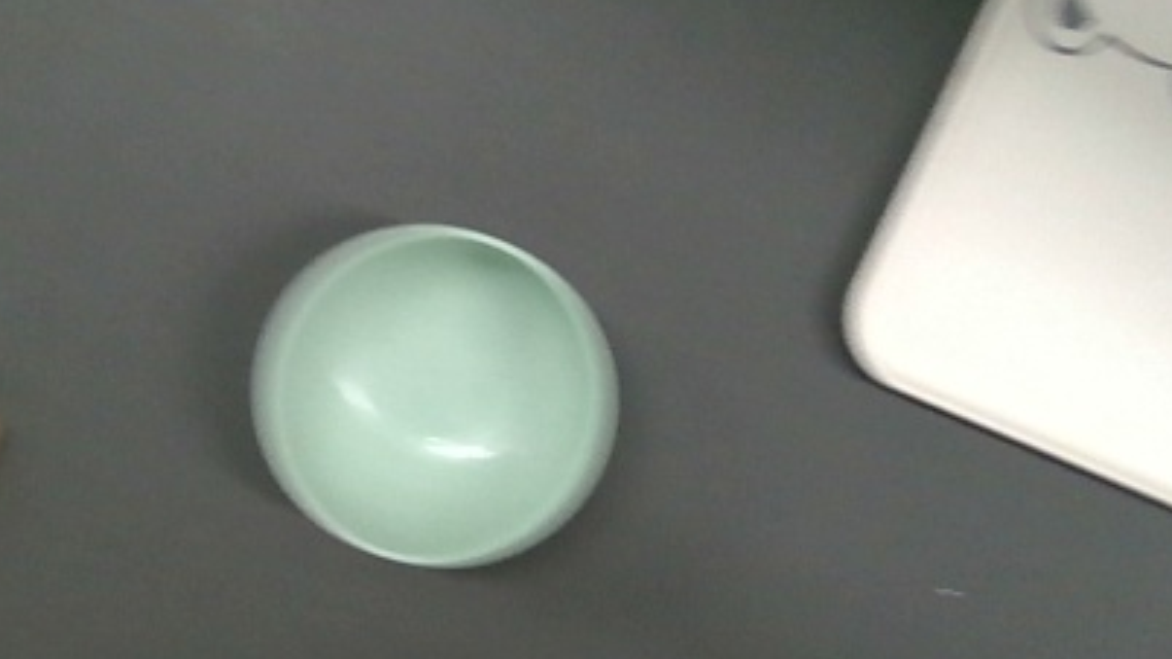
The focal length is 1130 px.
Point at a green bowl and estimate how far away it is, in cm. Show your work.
Position in the image: (430, 368)
Endpoints: (381, 555), (487, 237)
Apparent size = sqrt((487 - 381)^2 + (555 - 237)^2) = 335 px
True size ≈ 13.5 cm
Depth = focal length * true size / apparent size = 1130 * 13.5 / 335 = 45.5 cm
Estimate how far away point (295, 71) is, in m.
0.47
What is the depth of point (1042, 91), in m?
0.47
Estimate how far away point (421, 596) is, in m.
0.52
